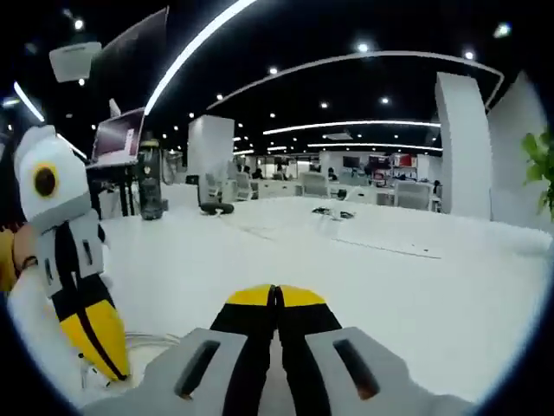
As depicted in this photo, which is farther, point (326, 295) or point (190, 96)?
point (190, 96)

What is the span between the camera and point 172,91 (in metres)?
3.04

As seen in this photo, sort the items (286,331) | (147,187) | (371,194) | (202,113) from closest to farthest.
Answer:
(286,331), (147,187), (371,194), (202,113)

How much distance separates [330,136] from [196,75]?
13.149ft

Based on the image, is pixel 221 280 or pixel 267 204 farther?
pixel 267 204

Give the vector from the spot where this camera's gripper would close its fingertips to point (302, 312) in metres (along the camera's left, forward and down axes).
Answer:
(-0.001, -0.051, -0.005)

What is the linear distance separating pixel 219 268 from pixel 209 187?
447.4cm

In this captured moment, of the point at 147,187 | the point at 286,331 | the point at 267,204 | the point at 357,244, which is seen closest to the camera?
the point at 286,331

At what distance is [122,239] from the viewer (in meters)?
0.27

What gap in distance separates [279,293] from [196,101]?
16.007ft

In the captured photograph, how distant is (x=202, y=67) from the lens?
240.9 cm

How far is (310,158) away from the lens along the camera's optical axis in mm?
5245

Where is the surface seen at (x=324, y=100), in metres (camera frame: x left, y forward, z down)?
(-1.121, 3.646, -2.454)

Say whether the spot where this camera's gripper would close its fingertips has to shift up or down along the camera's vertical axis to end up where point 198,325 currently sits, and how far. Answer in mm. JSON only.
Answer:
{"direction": "down", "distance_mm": 41}

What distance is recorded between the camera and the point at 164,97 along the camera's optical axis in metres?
3.18

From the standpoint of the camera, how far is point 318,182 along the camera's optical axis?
2361 mm

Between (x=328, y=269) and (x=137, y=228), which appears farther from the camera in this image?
(x=137, y=228)

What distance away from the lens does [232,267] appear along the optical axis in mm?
228

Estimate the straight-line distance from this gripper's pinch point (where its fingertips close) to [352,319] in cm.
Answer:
7.0

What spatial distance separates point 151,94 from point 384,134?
6.10 metres

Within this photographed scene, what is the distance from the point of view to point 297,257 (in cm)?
27.0

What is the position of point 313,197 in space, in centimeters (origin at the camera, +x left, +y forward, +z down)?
(-50.7, 241.8, -12.5)

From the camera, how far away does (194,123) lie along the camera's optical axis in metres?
4.40

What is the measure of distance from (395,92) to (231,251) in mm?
4029

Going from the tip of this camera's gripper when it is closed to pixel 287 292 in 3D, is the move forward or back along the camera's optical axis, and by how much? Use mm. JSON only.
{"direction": "back", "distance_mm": 25}

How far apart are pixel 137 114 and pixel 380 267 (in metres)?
0.99

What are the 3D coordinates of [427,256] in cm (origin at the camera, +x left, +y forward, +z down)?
(-28.0, 24.3, 9.2)
